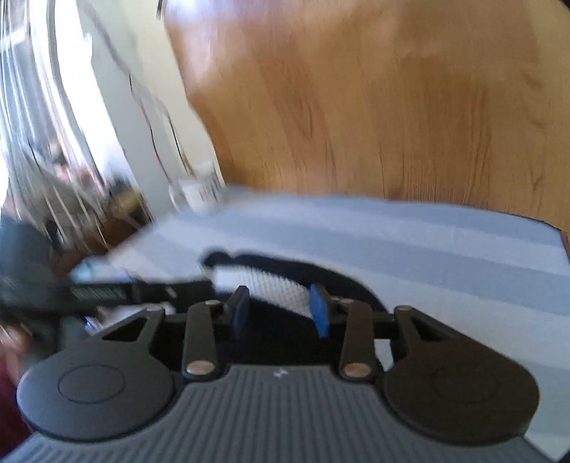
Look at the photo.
How much greater is the camera distance to the mug seen at (199, 188) than to the point at (351, 18)?
a: 12.1 cm
b: 22.7 cm
c: 6.4 cm
d: 42.7 cm
Answer:
b
From the camera, how far is the point at (394, 245)?
a: 13.1 cm
b: 27.3 cm
Answer:
b
In this picture, how far from the camera is the point at (160, 327)?
a: 7.6 cm
b: 14.8 cm
c: 29.1 cm
Answer:
a
Along the viewing direction, how far away is the point at (441, 147)?
a: 97.6 cm
b: 29.4 cm
c: 53.6 cm
Answer:
b
